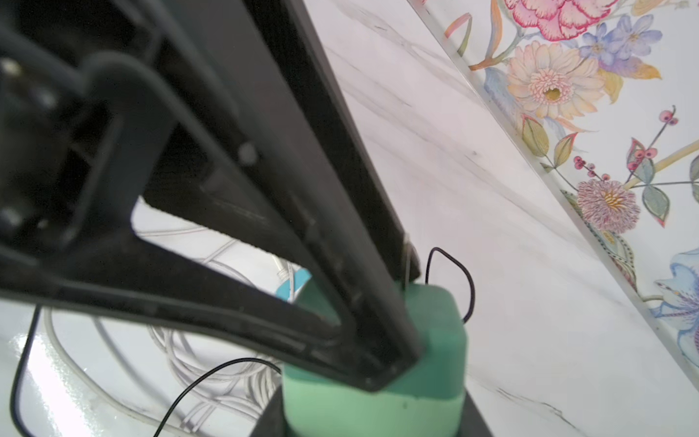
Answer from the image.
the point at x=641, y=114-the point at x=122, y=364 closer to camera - the point at x=122, y=364
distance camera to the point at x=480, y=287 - 42.6 cm
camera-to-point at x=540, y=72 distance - 48.7 cm
